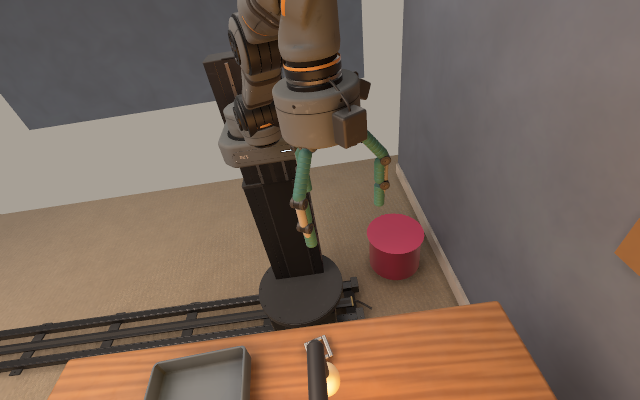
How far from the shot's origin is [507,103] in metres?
1.013

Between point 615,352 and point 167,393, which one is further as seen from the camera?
point 615,352

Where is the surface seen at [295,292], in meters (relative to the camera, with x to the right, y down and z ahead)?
(-0.123, 0.464, 1.542)

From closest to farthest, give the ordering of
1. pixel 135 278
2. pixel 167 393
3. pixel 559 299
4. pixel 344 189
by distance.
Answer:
pixel 167 393, pixel 559 299, pixel 135 278, pixel 344 189

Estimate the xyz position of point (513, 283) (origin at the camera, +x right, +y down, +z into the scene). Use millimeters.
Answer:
(714, 308, 1133)

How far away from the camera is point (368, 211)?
7.543ft

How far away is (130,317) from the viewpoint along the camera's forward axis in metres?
1.804

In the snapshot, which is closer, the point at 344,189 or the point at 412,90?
the point at 412,90

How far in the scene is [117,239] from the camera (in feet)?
7.957

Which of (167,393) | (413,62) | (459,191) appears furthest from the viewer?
(413,62)

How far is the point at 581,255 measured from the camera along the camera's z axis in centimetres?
80.0

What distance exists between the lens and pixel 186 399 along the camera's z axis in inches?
26.29

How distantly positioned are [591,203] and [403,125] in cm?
161.5

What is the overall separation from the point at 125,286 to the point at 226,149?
66.62 inches

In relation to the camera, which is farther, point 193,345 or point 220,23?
point 220,23

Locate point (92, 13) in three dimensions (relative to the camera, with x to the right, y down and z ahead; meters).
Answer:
(-2.822, -2.314, 3.810)

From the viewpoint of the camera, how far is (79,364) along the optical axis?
0.768 metres

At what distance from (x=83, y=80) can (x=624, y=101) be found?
556.1cm

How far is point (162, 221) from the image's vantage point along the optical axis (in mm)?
2527

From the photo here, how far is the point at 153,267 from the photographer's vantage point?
7.030 ft

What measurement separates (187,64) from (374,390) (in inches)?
184.86

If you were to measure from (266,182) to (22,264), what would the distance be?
2404mm

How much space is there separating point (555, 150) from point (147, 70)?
4874 millimetres
